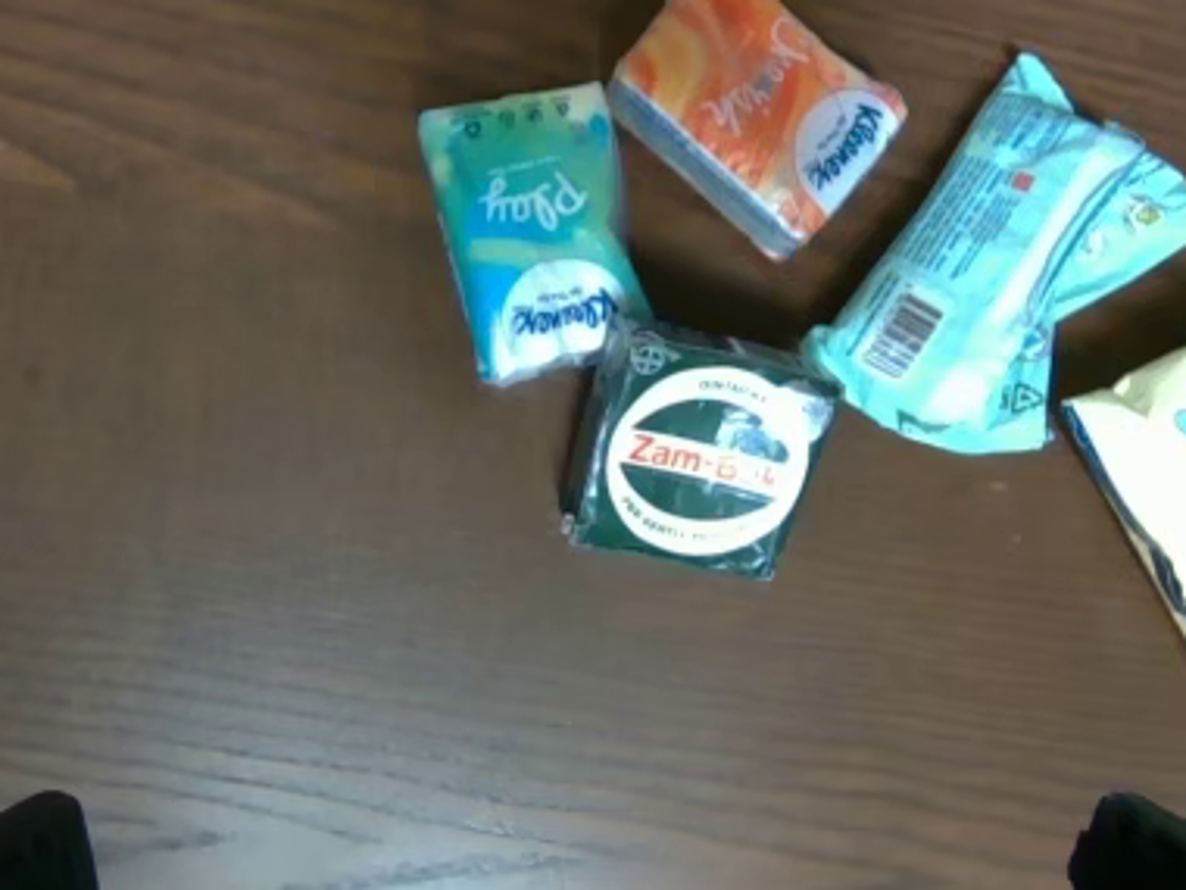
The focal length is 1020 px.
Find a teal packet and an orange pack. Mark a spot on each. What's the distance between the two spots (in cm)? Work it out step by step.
Teal packet: at (1059, 210), depth ≈ 29.0 cm
Orange pack: at (769, 120), depth ≈ 28.3 cm
Difference across the image ≈ 8.8 cm
Depth difference = 29.0 − 28.3 = 0.7 cm
Distance = √(difference across the image² + depth difference²) = √(8.8² + 0.7²) = 8.8 cm
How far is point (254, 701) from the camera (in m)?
0.30
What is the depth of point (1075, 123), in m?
0.29
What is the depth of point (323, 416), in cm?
30.0
